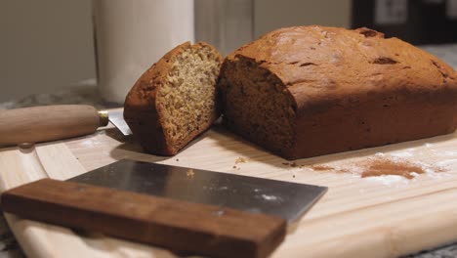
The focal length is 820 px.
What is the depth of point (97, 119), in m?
0.614
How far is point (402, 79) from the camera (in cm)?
59.0
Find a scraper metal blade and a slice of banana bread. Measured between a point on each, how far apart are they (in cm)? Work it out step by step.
Scraper metal blade: at (208, 187), depth ≈ 49.7 cm
Slice of banana bread: at (175, 99), depth ≈ 58.8 cm
Offset across the image ≈ 6.2 cm
Depth offset = 58.8 − 49.7 = 9.1 cm
Straight-line distance = √(offset across the image² + depth offset²) = √(6.2² + 9.1²) = 11.0 cm
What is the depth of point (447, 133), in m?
0.621
